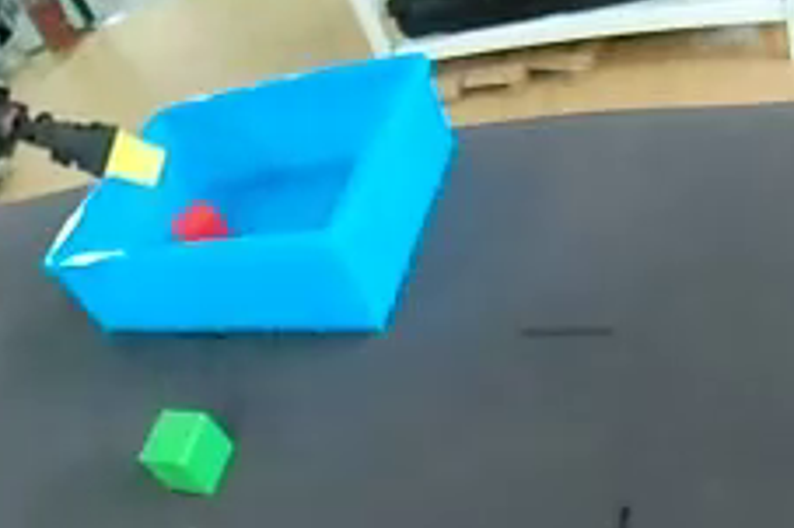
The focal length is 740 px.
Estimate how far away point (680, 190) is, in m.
0.38
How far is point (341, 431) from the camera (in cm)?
36.0
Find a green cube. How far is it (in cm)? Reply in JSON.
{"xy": [187, 452], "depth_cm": 34.8}
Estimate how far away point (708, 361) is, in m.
0.30
